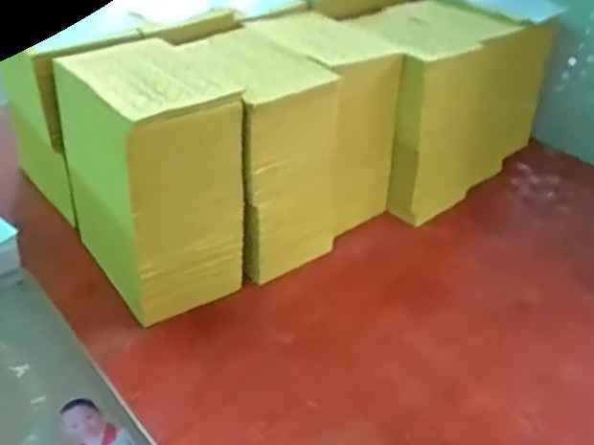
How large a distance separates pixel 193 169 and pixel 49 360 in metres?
0.214

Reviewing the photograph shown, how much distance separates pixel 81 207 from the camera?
68.3cm

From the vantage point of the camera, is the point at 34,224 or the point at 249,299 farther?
the point at 34,224

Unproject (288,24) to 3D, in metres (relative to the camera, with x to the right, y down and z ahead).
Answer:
(-0.009, -0.224, 0.715)

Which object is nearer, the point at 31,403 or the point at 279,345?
the point at 31,403

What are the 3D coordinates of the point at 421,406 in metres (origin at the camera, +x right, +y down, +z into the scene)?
(0.112, 0.165, 0.568)

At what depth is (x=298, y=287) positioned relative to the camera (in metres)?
0.660

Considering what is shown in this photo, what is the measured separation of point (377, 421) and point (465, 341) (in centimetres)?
12.6

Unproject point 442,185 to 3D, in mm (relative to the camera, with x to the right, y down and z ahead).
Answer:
(227, -58, 985)

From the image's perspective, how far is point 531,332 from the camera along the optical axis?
644 mm

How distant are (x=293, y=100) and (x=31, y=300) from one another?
0.290 metres

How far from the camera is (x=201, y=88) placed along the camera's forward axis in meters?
0.571

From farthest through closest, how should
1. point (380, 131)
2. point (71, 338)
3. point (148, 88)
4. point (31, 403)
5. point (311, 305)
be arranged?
point (380, 131), point (311, 305), point (148, 88), point (71, 338), point (31, 403)

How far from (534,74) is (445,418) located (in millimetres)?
510

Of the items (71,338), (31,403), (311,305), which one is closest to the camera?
(31,403)

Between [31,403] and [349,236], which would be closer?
[31,403]

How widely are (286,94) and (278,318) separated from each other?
0.713 feet

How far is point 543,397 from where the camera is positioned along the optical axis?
23.34 inches

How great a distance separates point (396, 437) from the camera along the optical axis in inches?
21.44

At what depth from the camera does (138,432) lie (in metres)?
0.407

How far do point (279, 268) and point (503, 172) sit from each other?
0.367m

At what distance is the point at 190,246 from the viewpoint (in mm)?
604

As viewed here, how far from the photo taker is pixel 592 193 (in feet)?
2.907
